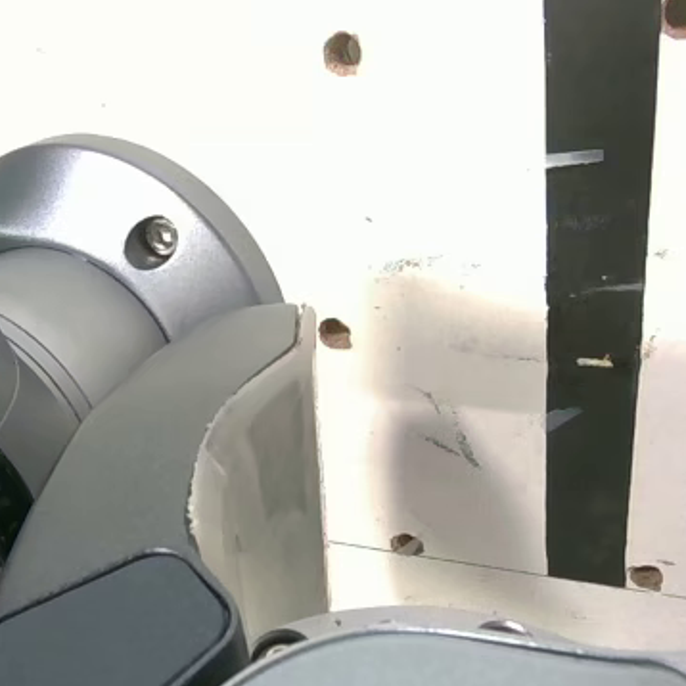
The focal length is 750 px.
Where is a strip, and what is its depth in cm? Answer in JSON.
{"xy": [600, 269], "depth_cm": 16.3}
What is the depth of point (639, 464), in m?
0.183
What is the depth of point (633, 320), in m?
0.166
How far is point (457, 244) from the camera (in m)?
0.172
